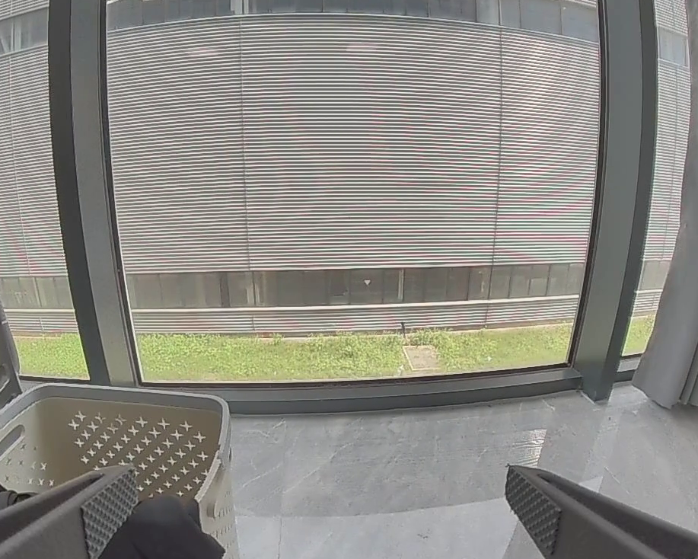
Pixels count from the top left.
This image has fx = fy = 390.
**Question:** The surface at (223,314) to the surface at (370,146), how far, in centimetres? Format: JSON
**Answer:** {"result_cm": 61.5}

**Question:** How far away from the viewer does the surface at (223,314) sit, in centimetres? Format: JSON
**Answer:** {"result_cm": 108.5}

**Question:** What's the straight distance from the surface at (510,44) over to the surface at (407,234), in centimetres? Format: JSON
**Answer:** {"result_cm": 60.9}

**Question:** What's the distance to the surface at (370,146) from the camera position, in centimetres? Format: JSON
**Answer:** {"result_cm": 99.7}

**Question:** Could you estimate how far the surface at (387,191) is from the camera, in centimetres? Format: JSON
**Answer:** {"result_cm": 103.9}

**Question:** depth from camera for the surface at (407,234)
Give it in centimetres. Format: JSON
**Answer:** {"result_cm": 108.3}

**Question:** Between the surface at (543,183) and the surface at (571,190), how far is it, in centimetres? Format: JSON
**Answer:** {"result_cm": 10.4}

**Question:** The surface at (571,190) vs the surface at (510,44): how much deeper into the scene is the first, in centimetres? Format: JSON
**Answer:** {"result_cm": 15.1}

